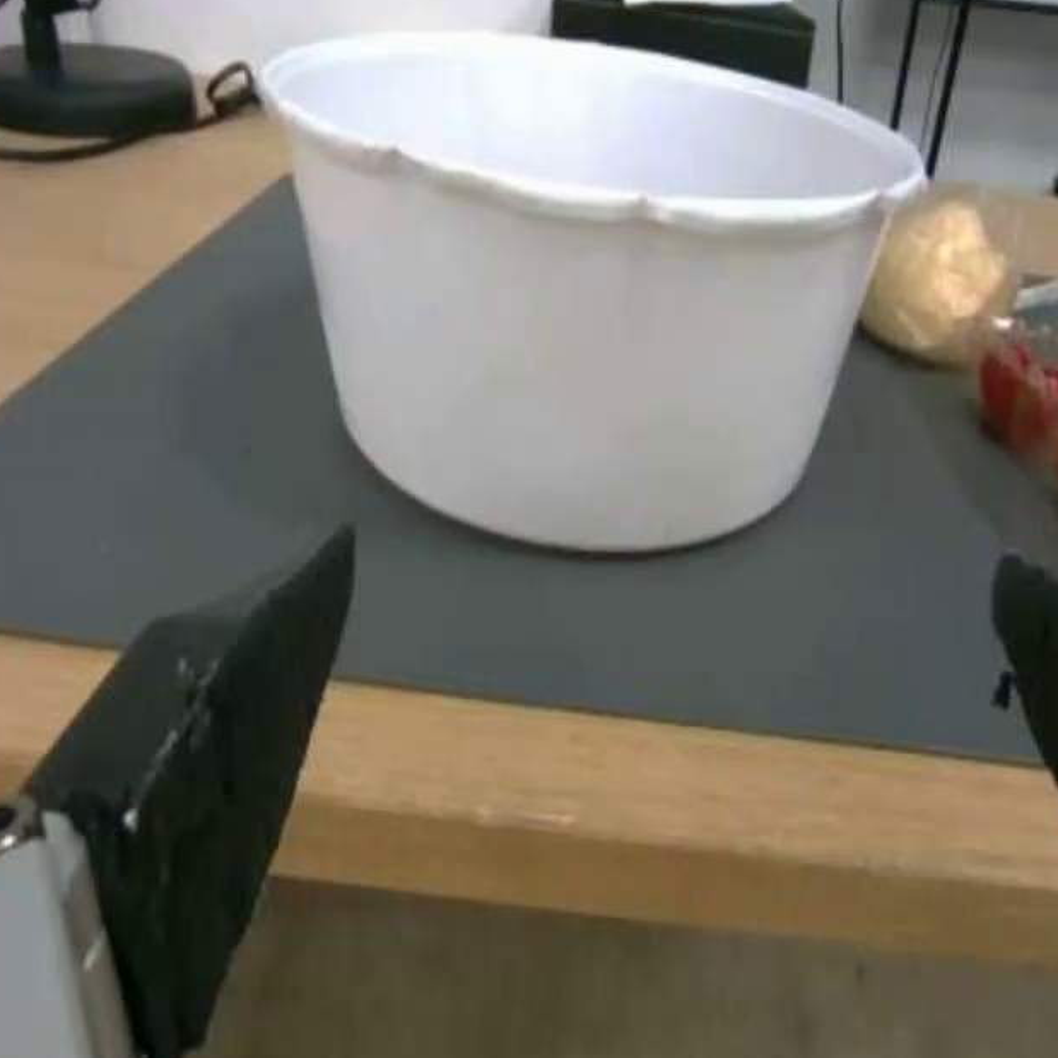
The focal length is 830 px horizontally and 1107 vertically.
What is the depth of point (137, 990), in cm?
7.5
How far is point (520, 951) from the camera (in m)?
1.098
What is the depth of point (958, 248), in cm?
40.5
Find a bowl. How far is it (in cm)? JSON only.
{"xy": [588, 288], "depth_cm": 22.1}
